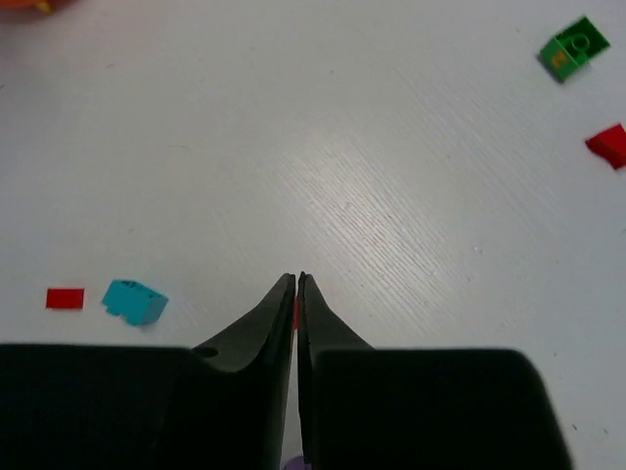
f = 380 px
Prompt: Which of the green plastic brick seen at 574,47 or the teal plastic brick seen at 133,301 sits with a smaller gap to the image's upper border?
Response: the green plastic brick

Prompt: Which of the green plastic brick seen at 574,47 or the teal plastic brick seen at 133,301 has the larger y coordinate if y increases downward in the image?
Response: the teal plastic brick

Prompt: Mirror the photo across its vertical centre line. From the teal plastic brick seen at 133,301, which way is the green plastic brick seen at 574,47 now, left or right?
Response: left

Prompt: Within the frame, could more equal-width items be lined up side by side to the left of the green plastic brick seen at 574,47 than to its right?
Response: yes

